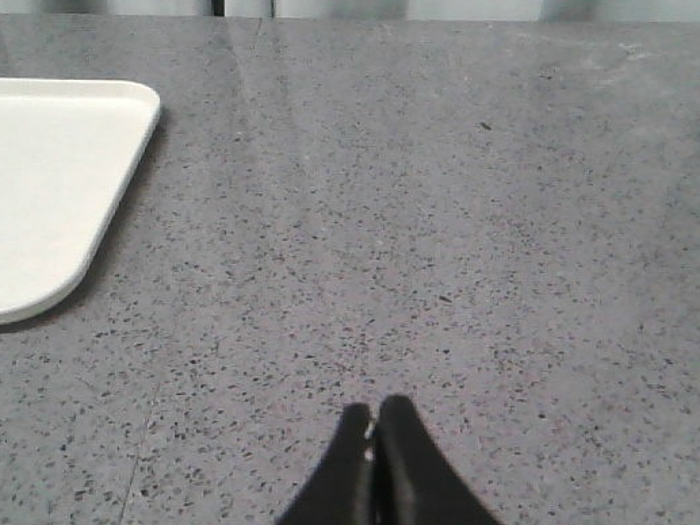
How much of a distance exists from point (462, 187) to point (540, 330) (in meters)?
0.12

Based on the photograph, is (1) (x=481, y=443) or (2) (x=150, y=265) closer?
(1) (x=481, y=443)

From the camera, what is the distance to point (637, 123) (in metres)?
0.45

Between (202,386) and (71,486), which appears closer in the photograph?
(71,486)

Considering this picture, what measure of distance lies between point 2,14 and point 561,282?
526mm

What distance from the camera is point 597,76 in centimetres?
50.0

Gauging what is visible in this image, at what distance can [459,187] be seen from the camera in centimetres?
38.5

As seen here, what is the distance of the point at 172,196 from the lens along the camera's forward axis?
1.232 feet

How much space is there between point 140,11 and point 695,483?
1.835 feet

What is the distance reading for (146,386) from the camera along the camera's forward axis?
273 millimetres

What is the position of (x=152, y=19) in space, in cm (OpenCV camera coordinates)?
(-16.7, -20.6, 57.6)

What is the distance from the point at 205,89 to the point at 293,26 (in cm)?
13.2

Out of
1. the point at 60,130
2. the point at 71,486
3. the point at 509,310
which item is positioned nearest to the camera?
the point at 71,486

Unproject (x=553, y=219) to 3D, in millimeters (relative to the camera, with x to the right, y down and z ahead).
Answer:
(111, -23, 361)

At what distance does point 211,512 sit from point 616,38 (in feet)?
1.65

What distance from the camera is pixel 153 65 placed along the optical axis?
50.7cm

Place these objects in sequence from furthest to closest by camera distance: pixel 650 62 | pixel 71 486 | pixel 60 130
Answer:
pixel 650 62 > pixel 60 130 > pixel 71 486

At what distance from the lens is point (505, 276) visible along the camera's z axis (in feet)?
1.06

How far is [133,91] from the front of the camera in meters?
0.45

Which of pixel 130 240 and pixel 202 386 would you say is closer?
pixel 202 386

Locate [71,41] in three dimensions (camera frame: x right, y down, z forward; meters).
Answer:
(-0.219, -0.174, 0.539)

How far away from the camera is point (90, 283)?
0.32 m

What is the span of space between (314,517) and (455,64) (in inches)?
19.00
